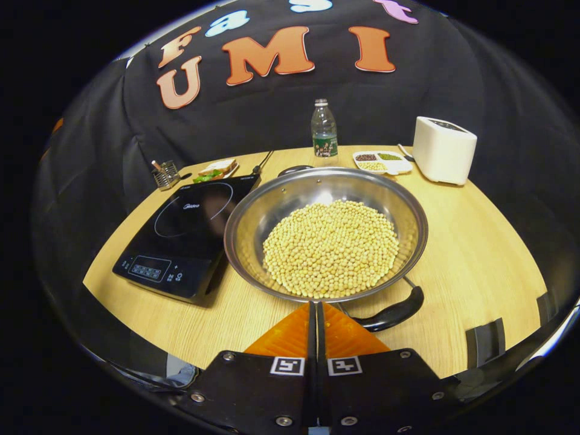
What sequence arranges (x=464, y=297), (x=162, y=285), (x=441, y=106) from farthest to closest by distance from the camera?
(x=441, y=106), (x=162, y=285), (x=464, y=297)

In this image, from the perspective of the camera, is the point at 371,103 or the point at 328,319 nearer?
the point at 328,319

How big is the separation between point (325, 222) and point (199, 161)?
2.794 ft

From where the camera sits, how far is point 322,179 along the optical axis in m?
0.33

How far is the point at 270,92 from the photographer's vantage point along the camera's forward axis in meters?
0.60

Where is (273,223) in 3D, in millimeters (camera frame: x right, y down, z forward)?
(-27, 10, 305)

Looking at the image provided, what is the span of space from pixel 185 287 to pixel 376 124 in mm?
823

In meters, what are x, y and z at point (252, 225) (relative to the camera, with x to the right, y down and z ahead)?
(-0.056, 0.012, 0.282)

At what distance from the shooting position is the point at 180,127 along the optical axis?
74.0cm

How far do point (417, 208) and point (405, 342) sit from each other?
0.608 ft

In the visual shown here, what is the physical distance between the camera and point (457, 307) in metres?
0.14

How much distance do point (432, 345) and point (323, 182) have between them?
0.32 m

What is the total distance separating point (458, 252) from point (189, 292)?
37.3 centimetres

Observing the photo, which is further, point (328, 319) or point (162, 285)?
point (162, 285)

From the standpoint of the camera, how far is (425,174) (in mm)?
369

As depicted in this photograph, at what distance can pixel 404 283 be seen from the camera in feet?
0.63

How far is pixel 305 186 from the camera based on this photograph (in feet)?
1.08

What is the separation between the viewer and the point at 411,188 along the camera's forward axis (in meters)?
0.36

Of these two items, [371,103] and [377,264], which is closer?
[377,264]

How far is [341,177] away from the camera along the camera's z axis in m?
0.32

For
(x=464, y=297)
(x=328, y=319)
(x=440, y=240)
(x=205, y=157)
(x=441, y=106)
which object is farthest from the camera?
(x=205, y=157)

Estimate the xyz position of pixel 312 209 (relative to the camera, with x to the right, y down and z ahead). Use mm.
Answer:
(36, -14, 319)

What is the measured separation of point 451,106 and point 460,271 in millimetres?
817
